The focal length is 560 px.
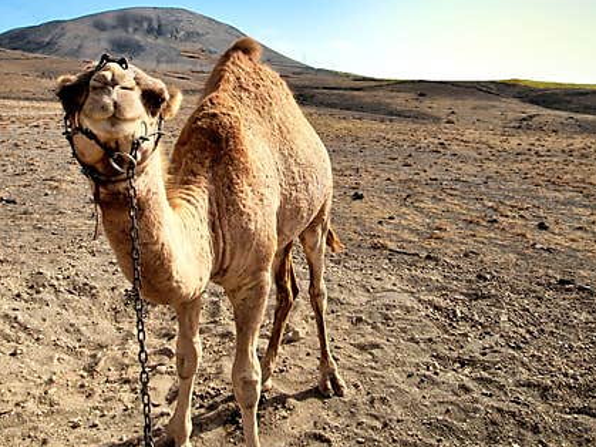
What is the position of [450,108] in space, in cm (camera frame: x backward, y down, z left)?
(-3402, -708, -934)

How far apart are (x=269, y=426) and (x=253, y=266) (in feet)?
5.33

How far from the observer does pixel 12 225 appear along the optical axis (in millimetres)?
8132

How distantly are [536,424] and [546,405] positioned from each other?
0.33 meters

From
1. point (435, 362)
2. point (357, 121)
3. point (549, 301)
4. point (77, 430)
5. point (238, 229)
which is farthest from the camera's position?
point (357, 121)

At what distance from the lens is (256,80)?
473cm

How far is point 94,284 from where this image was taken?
6.66 meters

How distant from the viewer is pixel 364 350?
5.77 metres

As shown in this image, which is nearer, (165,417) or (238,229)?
(238,229)

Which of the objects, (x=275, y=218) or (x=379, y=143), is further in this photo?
(x=379, y=143)

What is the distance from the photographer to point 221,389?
203 inches

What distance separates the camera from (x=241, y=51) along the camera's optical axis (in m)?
5.10

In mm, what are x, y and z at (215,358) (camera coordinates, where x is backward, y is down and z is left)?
(-5653, 1319, 817)

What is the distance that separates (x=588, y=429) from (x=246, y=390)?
2782mm

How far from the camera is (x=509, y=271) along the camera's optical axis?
7788 millimetres

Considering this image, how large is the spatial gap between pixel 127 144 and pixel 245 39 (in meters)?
3.10

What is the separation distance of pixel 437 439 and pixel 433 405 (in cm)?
43

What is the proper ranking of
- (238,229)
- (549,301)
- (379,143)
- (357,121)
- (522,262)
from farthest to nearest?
1. (357,121)
2. (379,143)
3. (522,262)
4. (549,301)
5. (238,229)

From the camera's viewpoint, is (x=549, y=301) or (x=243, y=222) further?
(x=549, y=301)

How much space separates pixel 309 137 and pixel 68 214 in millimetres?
5528

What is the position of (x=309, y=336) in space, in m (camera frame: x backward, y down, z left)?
(-6.19, 1.22, -0.12)

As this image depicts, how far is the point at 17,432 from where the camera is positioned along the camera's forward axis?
170 inches

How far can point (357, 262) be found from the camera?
8.02 metres
